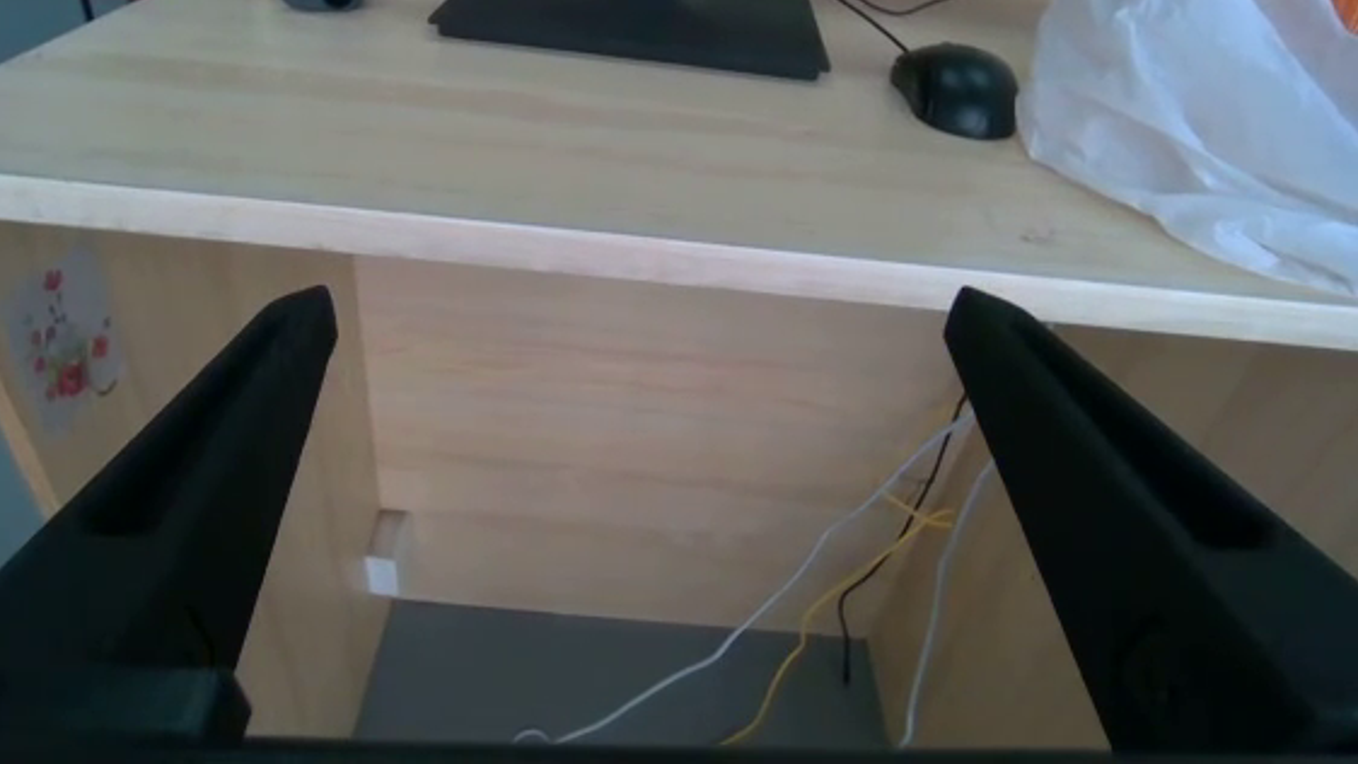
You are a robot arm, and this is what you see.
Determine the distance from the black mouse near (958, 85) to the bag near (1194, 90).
About 10.1 cm.
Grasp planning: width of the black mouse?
About 6.1 cm.
